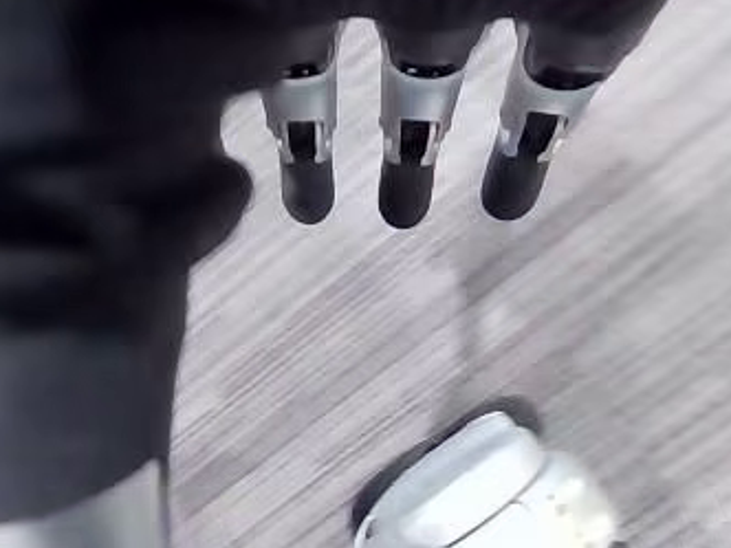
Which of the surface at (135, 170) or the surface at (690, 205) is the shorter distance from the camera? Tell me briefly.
The surface at (135, 170), I think.
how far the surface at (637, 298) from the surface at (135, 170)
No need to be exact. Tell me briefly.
That's roughly 589 mm.
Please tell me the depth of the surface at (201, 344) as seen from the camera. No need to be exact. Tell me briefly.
That's 684 mm.
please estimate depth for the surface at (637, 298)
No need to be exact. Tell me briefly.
Approximately 594 mm.
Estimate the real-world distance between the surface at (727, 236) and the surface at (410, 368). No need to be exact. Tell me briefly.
Somewhere around 285 mm.
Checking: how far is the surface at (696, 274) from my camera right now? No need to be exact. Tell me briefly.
About 588 mm.
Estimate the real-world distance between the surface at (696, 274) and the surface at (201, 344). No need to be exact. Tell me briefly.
About 462 mm, straight-line.
